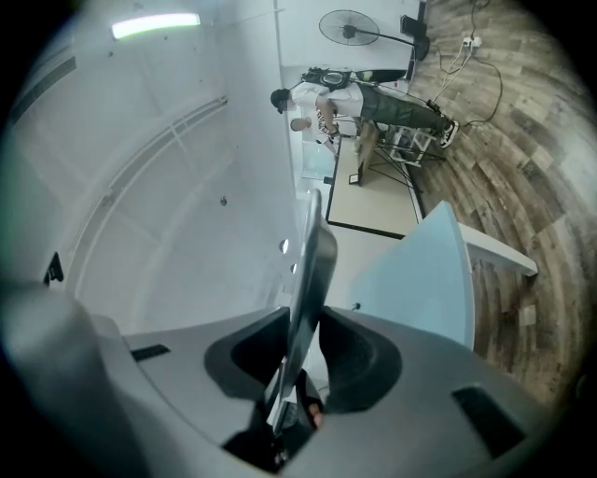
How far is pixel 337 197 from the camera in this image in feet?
4.38

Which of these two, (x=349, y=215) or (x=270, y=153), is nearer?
(x=349, y=215)

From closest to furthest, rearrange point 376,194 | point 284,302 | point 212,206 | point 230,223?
point 376,194 < point 212,206 < point 230,223 < point 284,302

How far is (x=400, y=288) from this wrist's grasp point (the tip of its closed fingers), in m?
0.37

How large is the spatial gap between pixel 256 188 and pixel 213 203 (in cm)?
152.4

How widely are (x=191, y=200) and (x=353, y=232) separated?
9.562 ft

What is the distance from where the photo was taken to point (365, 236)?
1131 mm

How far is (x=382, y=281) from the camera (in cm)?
45.5

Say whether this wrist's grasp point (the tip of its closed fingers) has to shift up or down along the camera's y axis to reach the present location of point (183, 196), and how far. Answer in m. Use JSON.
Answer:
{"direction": "up", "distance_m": 0.813}

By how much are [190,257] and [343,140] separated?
3.62 m

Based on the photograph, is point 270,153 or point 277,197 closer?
point 270,153

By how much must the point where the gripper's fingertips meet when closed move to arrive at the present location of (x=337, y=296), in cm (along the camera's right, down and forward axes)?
(23.6, 34.9, 80.2)

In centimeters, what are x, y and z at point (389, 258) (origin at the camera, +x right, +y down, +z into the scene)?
(30.4, 7.2, 45.2)

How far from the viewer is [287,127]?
2488mm

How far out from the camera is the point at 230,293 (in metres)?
3.98

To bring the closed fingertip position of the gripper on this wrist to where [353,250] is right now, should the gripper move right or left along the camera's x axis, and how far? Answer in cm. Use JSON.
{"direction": "right", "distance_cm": 39.5}

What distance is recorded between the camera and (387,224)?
1.18 m

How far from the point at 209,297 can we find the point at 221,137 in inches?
153.36

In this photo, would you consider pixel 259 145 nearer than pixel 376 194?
No

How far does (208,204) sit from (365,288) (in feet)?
10.92

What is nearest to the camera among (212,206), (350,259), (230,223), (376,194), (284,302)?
(350,259)

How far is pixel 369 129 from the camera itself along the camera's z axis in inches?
43.42

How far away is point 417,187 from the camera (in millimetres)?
1371

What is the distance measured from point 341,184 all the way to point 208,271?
3.48m

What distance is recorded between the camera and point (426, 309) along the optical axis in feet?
0.69

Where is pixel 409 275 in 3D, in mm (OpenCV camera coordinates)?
(273, 99, 309)

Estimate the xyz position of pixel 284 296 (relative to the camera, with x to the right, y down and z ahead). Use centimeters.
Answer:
(-95.5, 283.5, 646.5)
